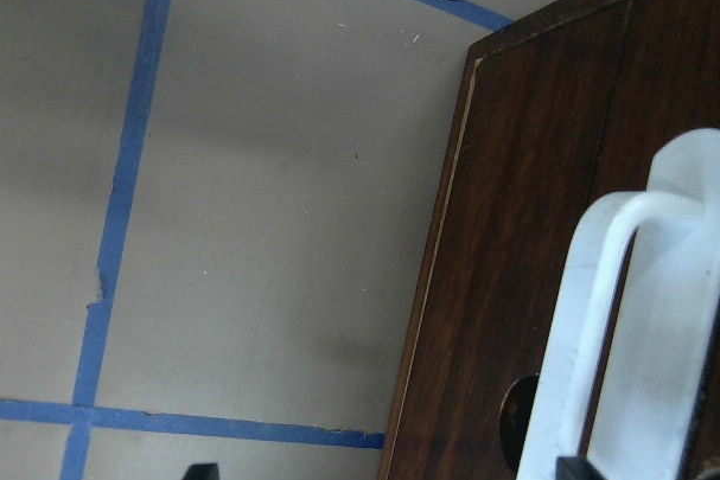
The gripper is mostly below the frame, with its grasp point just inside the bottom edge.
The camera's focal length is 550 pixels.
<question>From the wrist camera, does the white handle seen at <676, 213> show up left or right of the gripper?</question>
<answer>Right, no doubt.</answer>
